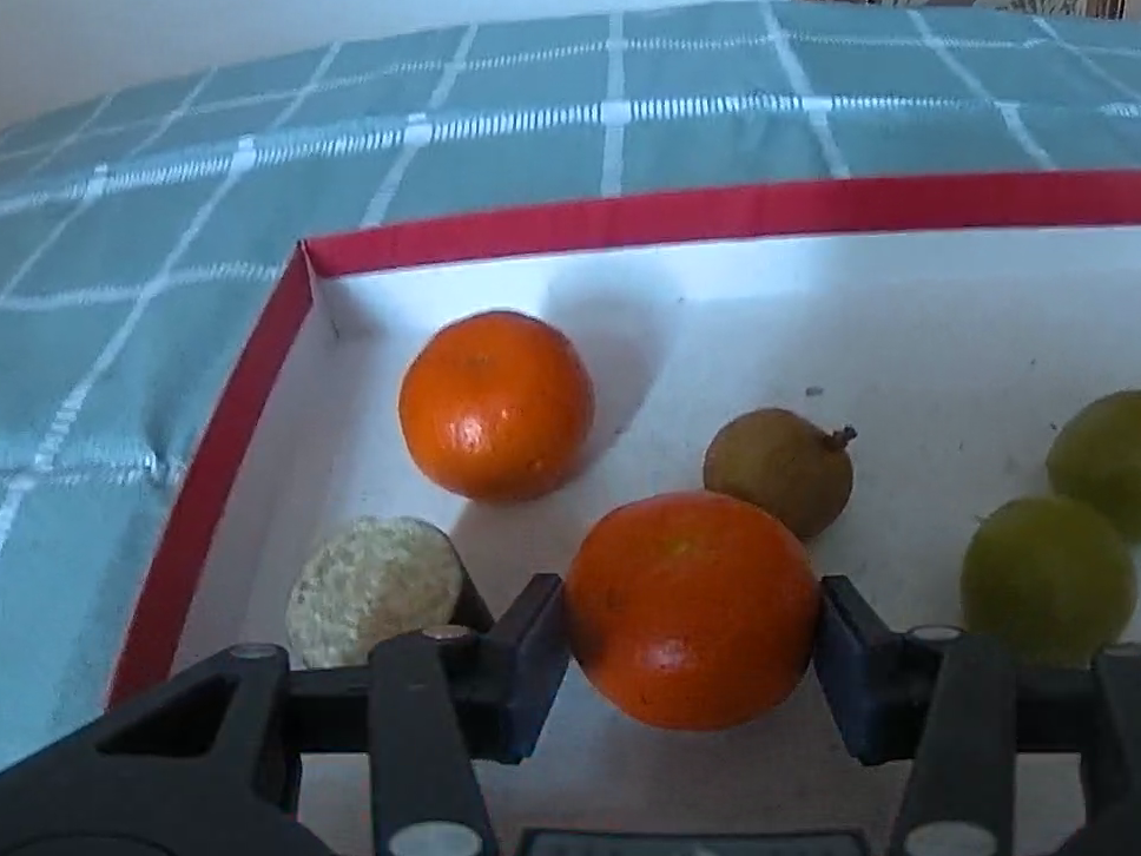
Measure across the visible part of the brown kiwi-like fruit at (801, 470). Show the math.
Physical size ≈ 3.1 cm
Edges: (721, 427), (850, 497)
Size in pixels = √((850 − 721)² + (497 − 427)²) = 147 px
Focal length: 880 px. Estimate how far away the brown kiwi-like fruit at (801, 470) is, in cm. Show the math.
Distance = focal length × physical size ÷ size in pixels = 880 × 3.1 ÷ 147 = 18.6 cm
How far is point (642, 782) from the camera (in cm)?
14.6
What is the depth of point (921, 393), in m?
0.225
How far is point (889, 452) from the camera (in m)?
0.209
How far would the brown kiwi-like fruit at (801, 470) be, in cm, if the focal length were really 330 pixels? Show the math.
Distance = focal length × physical size ÷ size in pixels = 330 × 3.1 ÷ 147 = 7.0 cm
